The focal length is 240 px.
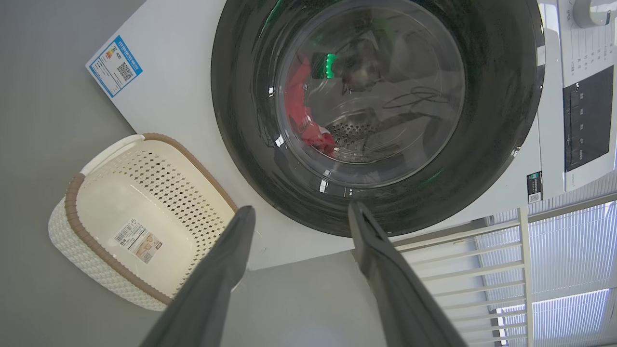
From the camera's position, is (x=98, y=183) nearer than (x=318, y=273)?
Yes

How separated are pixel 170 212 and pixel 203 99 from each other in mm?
248

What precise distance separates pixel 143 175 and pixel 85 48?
27.5 centimetres

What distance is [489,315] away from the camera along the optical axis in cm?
152.9

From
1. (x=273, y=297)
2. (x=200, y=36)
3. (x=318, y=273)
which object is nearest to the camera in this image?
(x=200, y=36)

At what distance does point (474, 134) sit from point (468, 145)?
18 mm

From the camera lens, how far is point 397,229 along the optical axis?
16.53 inches

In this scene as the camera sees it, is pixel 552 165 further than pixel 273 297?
No

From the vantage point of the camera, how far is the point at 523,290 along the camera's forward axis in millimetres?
1407

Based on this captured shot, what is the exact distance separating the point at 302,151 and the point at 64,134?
393 millimetres

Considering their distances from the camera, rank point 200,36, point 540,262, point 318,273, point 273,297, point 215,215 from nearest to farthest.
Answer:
point 200,36
point 215,215
point 273,297
point 318,273
point 540,262

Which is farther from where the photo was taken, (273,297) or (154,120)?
(273,297)

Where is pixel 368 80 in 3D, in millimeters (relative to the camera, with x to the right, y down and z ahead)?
(103, -147, 393)

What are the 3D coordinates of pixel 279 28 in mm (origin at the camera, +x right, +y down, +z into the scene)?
(-39, -194, 324)

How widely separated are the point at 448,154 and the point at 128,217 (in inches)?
21.93

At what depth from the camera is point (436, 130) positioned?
38.2cm

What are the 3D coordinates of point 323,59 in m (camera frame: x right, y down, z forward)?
(0.027, -0.183, 0.394)

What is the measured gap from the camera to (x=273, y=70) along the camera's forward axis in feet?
1.200

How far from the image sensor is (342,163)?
464 mm

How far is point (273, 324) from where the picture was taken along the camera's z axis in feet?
2.143

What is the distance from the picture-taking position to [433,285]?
5.015 ft

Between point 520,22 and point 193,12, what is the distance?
42.3 centimetres

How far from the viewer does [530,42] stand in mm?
262
